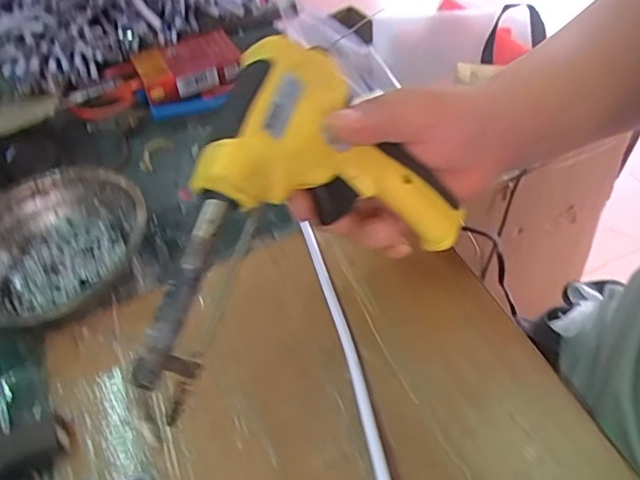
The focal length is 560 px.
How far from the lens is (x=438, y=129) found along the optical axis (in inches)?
11.37

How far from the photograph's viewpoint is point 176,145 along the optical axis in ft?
1.530

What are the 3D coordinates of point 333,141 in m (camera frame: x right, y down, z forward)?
(0.007, -0.048, 0.273)

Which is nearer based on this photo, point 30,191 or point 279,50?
point 279,50

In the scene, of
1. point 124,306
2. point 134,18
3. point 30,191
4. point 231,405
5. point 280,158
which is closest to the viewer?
point 280,158

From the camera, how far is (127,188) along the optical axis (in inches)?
15.33

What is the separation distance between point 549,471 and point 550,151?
0.641 ft

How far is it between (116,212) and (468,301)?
0.251 meters

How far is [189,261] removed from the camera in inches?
9.30

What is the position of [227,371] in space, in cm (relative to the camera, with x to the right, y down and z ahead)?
(-5.3, 7.5, 32.2)

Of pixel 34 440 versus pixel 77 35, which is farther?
pixel 77 35

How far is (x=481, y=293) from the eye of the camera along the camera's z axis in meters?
0.336

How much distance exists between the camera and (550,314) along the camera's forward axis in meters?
0.454

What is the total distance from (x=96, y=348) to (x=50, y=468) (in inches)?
2.91

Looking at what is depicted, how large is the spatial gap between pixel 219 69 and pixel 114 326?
0.812 ft

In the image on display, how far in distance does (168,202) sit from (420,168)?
0.209 m

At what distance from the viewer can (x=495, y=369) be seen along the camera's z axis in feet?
0.990

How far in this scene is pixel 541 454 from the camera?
0.268 meters

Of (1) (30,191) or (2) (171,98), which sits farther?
(2) (171,98)

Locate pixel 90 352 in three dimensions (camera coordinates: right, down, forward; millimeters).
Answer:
(-141, 69, 346)

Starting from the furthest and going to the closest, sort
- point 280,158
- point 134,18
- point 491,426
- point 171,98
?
1. point 134,18
2. point 171,98
3. point 491,426
4. point 280,158

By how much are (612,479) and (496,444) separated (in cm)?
5.3

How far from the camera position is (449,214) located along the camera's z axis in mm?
319
